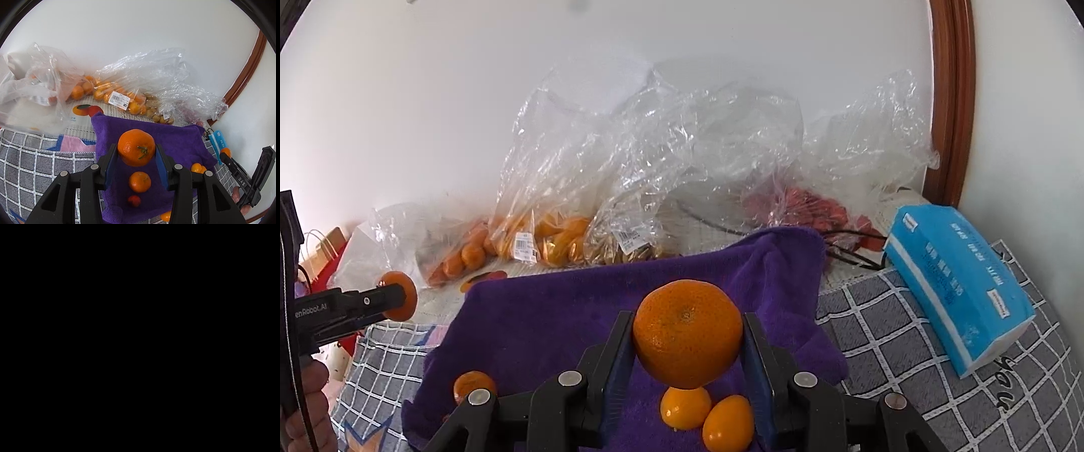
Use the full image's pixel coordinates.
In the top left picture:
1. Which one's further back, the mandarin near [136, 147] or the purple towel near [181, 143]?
the purple towel
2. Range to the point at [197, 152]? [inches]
12.3 inches
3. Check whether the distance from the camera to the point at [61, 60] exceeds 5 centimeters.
yes
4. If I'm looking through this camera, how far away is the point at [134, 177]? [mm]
165 millimeters
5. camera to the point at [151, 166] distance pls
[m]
0.222 meters
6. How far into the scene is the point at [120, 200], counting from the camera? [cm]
13.6 centimeters
